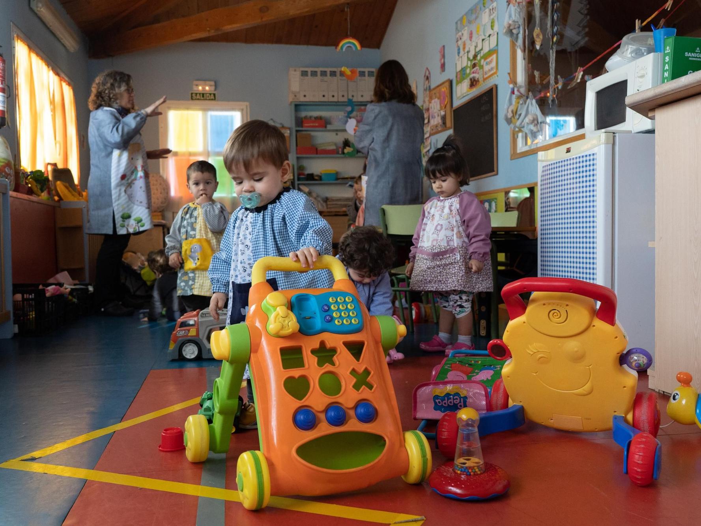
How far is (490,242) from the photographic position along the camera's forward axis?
9.87ft

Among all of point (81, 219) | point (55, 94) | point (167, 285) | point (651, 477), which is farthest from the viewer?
point (55, 94)

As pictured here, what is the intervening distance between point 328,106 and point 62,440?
725cm

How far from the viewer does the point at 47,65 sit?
6243 mm

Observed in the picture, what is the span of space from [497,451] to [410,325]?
6.78 feet

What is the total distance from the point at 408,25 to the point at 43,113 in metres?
3.86

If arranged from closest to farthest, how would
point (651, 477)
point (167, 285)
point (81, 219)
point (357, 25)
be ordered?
1. point (651, 477)
2. point (167, 285)
3. point (81, 219)
4. point (357, 25)

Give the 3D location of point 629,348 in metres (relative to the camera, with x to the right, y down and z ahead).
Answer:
(1.10, 0.34, 2.48)

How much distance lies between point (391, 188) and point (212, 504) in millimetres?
2976

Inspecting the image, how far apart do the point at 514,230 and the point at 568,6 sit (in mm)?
1594

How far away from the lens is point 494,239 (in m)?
3.35

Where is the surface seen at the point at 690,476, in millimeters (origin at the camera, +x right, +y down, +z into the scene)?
(746, 469, 1376)

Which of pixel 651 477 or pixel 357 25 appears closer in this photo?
pixel 651 477

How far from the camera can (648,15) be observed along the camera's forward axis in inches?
116

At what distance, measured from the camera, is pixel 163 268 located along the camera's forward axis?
4700mm

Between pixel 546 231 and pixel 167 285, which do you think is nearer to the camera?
pixel 546 231

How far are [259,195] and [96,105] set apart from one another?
318 centimetres

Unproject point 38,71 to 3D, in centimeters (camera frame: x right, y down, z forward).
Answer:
(-290, -178, 595)

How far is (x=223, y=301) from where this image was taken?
1.95m

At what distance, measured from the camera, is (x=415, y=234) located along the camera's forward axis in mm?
3189

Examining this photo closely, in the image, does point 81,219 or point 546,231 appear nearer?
point 546,231

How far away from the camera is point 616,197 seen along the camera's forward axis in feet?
7.95

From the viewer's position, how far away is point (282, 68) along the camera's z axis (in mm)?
8488
